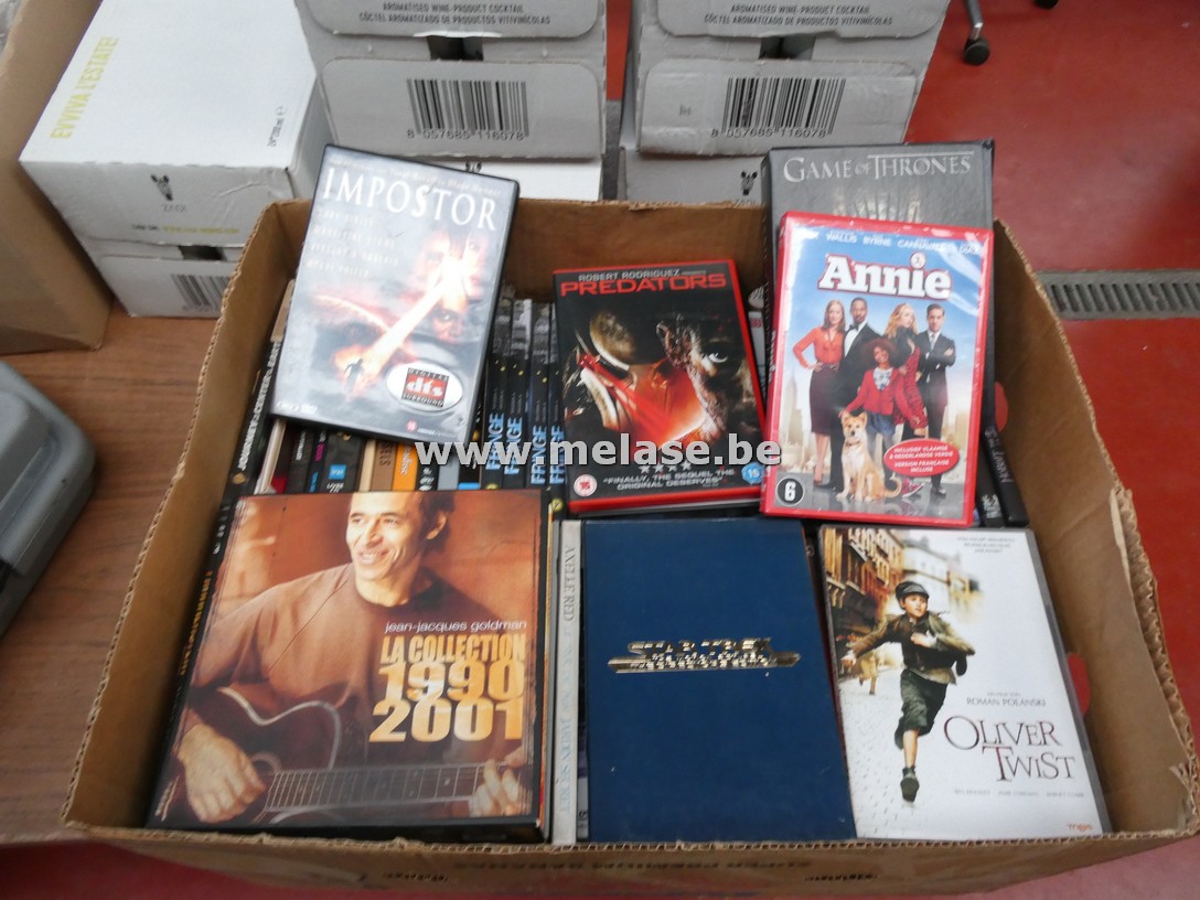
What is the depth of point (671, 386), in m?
0.582
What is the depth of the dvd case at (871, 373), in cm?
53.5
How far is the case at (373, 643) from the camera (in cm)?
47.1
